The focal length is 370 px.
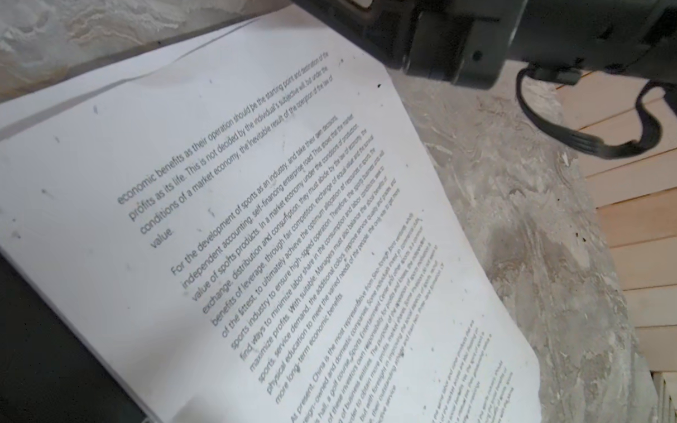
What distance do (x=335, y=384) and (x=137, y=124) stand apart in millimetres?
130

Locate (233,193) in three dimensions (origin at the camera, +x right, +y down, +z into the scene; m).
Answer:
(-0.044, -0.006, 0.151)

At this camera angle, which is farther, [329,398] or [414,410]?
[414,410]

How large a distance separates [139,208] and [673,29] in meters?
0.184

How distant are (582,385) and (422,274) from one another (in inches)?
11.28

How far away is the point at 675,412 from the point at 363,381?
0.789 metres

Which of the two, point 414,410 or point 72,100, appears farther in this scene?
point 414,410

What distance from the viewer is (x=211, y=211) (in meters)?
0.141

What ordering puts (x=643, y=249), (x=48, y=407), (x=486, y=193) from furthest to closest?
1. (x=643, y=249)
2. (x=486, y=193)
3. (x=48, y=407)

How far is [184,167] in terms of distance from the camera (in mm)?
138

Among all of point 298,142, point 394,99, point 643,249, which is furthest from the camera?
point 643,249

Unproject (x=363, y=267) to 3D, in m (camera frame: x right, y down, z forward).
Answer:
(0.012, 0.028, 0.199)

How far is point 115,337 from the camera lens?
0.344ft

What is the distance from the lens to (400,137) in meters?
0.256

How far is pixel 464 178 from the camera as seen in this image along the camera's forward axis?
0.315m

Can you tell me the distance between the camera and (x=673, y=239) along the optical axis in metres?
0.632

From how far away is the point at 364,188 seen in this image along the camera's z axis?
21.5 cm

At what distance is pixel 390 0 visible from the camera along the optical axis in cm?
14.1

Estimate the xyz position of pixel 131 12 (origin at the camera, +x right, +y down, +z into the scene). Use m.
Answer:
(-0.079, -0.070, 0.139)

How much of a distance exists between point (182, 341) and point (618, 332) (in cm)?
61.6

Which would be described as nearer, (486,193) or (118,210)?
(118,210)

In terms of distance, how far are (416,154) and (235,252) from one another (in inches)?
6.27

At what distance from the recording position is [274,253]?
0.521 feet
